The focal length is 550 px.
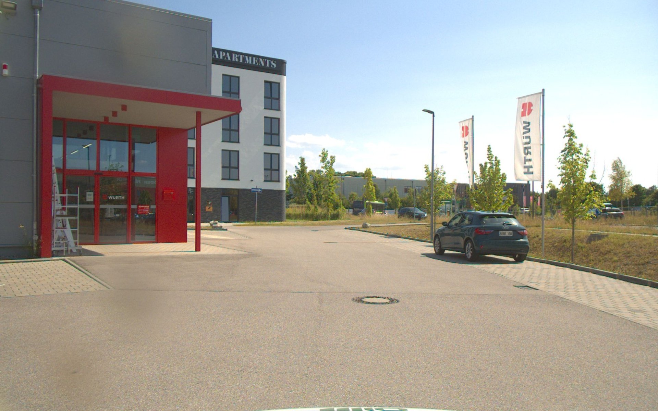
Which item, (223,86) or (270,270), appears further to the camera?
(223,86)

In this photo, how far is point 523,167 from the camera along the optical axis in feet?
86.2

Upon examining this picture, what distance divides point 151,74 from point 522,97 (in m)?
17.9

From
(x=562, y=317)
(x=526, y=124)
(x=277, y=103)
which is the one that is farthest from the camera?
(x=277, y=103)

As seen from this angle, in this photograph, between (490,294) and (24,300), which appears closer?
(24,300)

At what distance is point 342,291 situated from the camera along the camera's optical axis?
9.76 metres

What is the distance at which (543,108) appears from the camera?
25.3 metres

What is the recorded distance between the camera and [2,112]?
13.7m

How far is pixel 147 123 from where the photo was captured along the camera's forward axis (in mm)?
19019

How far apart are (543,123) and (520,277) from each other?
15.2 meters

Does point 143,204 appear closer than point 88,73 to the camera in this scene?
No

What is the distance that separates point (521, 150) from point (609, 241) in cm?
552

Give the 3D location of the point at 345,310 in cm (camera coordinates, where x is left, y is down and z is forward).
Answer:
(-16, 148, 796)

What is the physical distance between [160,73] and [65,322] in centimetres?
1051

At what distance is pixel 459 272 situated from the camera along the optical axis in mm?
12687

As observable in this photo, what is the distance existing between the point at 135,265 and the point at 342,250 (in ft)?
24.9

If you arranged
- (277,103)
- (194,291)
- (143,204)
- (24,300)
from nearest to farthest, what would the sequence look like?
(24,300) → (194,291) → (143,204) → (277,103)

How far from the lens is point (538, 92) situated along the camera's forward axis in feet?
84.5

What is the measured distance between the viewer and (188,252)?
1616cm

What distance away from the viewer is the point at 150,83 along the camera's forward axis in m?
15.8

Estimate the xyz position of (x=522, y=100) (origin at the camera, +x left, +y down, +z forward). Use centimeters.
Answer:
(-906, -469, 2667)

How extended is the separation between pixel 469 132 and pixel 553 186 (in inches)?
422

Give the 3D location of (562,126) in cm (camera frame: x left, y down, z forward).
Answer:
(-920, -291, 2227)
